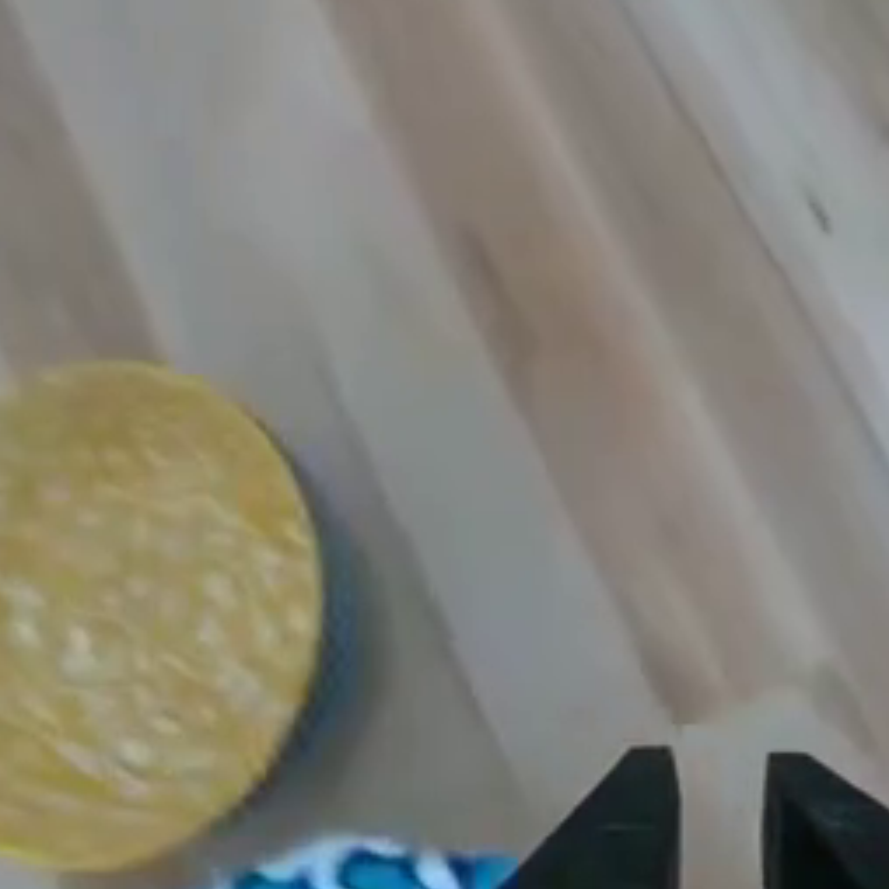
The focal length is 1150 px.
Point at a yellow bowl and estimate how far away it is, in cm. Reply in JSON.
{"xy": [92, 603], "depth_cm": 29.8}
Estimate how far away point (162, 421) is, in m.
0.28
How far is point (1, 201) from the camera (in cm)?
35.2
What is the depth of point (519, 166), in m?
0.32
